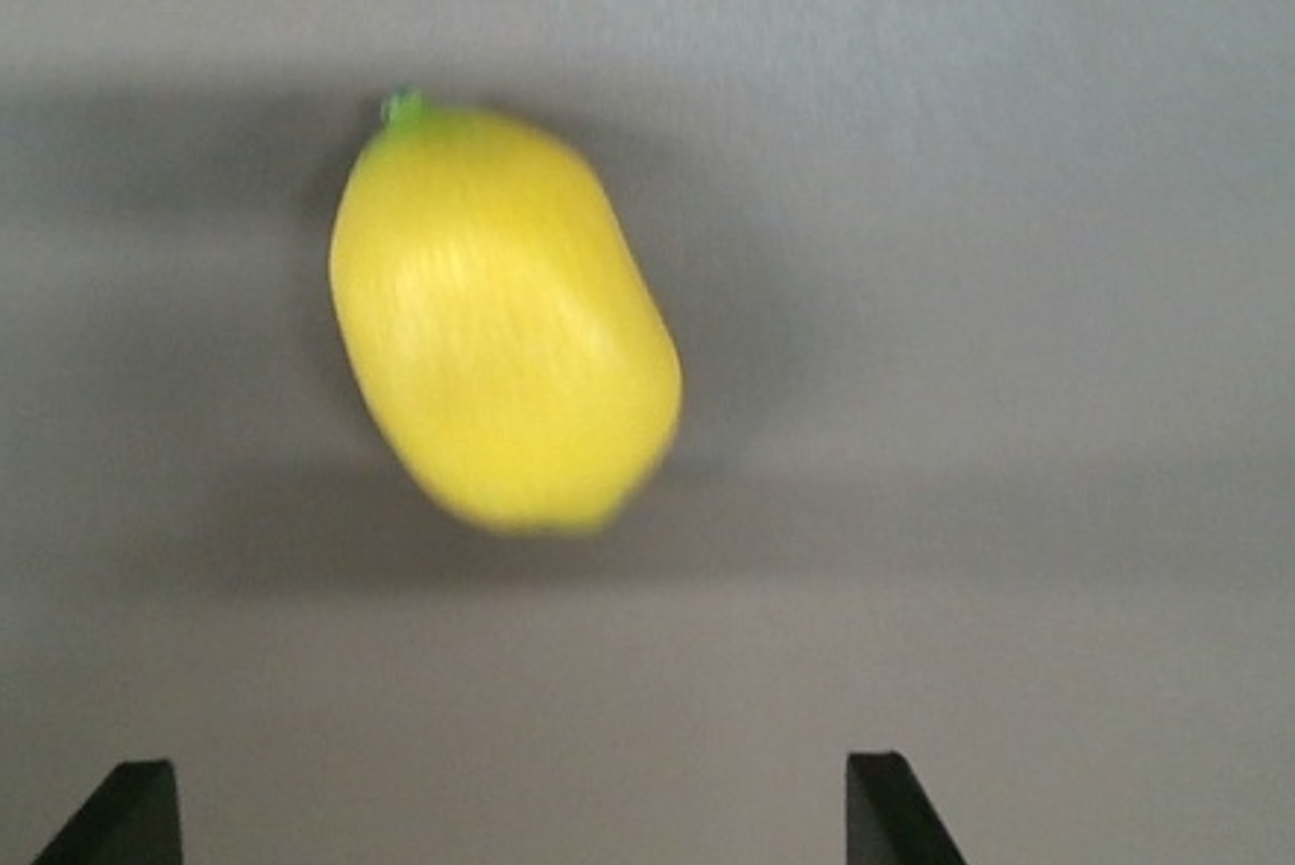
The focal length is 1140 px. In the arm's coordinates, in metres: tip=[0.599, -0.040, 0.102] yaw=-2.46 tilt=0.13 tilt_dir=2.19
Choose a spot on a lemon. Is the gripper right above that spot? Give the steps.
Lemon: pixel (508, 344)
Spot straight below the gripper: (544, 492)
Error right in the picture: about -0.004 m
Error up in the picture: about 0.048 m
Picture right, in the arm's axes = (cos(yaw), sin(yaw)) = (cos(-2.46), sin(-2.46)) = (-0.777, -0.630)
Picture up, in the arm's axes = (-sin(yaw), cos(yaw)) = (0.630, -0.777)
Move = error right * picture right + error up * picture up = -0.004 * (-0.777, -0.630) + 0.048 * (0.630, -0.777) = (0.033, -0.035) m
Goal = tip + move = (0.599, -0.040) + (0.033, -0.035) = (0.632, -0.075) m
Distance to move = sqrt(0.033^2 + (-0.035)^2) = 0.048 m
Lined up (within 0.02 m)? 0.048 >= 0.02, so no
